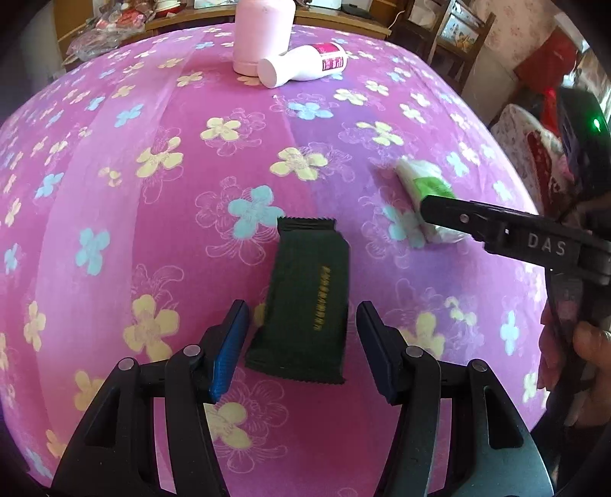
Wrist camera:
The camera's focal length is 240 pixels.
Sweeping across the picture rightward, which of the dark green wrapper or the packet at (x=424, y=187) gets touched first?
the dark green wrapper
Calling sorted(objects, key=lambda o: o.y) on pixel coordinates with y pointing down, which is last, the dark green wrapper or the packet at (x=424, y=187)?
the dark green wrapper
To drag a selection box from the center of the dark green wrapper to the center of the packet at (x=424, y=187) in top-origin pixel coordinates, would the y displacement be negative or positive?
negative
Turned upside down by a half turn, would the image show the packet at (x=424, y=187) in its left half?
yes
